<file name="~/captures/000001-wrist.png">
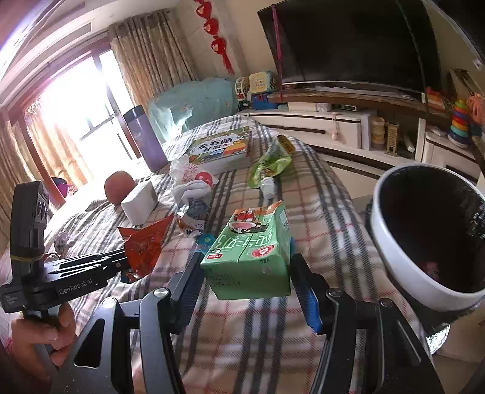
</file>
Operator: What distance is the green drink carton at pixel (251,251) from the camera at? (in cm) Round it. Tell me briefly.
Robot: I'd estimate 10 centimetres.
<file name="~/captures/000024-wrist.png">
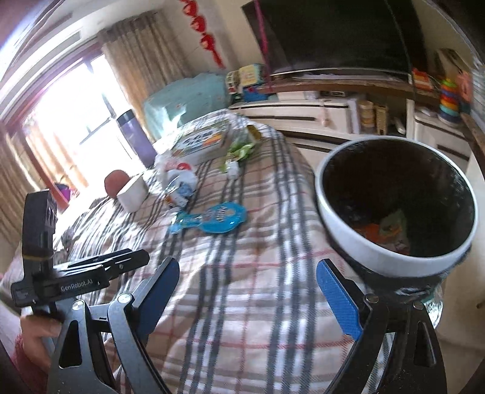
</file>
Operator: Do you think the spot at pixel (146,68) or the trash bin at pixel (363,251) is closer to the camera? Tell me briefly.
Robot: The trash bin at pixel (363,251) is nearer.
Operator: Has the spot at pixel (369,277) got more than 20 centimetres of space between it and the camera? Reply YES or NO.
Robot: NO
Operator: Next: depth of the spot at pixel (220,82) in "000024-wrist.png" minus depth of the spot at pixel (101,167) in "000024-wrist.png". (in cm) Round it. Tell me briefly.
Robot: That's about -130 centimetres.
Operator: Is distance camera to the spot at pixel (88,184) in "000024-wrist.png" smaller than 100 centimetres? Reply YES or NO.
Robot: NO
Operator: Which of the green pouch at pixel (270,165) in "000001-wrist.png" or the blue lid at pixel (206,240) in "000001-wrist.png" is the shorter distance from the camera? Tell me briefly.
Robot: The blue lid is nearer.
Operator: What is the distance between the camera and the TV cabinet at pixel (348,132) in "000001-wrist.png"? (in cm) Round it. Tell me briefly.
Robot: Its depth is about 93 centimetres.
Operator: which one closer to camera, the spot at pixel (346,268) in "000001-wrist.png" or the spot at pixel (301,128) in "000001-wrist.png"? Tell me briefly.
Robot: The nearer one is the spot at pixel (346,268) in "000001-wrist.png".
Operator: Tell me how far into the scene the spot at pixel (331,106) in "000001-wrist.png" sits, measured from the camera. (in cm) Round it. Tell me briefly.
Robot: Maybe 100 centimetres.
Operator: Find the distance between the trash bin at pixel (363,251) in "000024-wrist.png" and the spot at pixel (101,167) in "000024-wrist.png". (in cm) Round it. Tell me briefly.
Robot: It comes to 411 centimetres.
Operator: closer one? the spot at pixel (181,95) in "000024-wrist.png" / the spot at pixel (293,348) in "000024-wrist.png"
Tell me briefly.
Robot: Should be the spot at pixel (293,348) in "000024-wrist.png".
